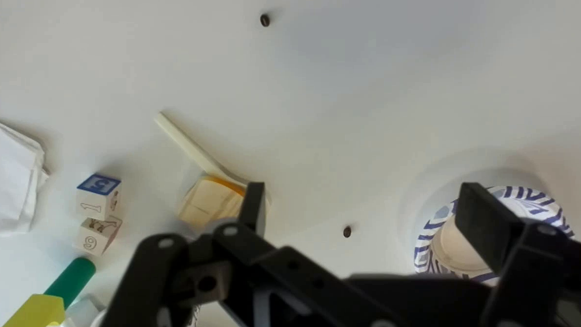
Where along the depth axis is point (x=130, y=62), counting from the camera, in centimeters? Around 31.7 centimeters
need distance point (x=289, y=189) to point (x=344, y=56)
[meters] Around 0.141 meters
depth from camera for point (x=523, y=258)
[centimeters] Around 9.4 centimeters
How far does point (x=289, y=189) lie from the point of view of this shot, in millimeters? Around 366 millimeters
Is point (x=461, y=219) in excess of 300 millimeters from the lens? No
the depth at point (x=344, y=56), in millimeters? Around 308 millimeters
